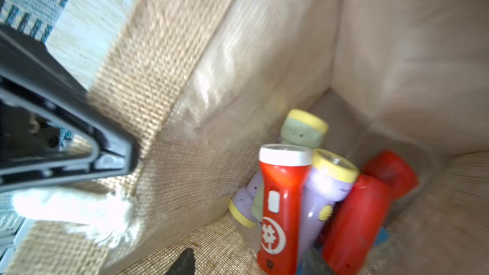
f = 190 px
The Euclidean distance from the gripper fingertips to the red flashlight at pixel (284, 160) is 0.07 m.
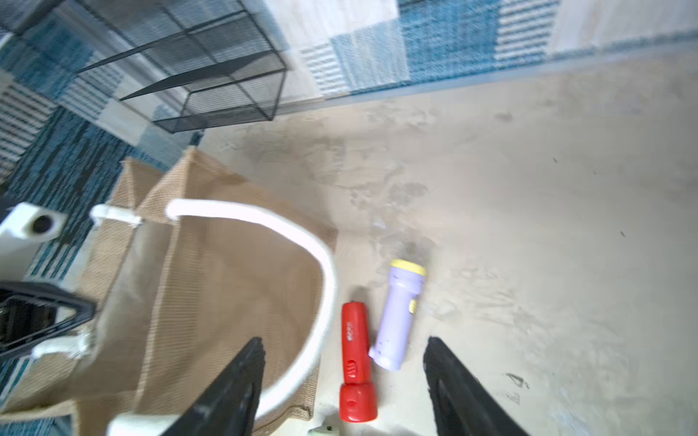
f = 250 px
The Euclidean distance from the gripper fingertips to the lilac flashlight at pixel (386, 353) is 0.22 m.
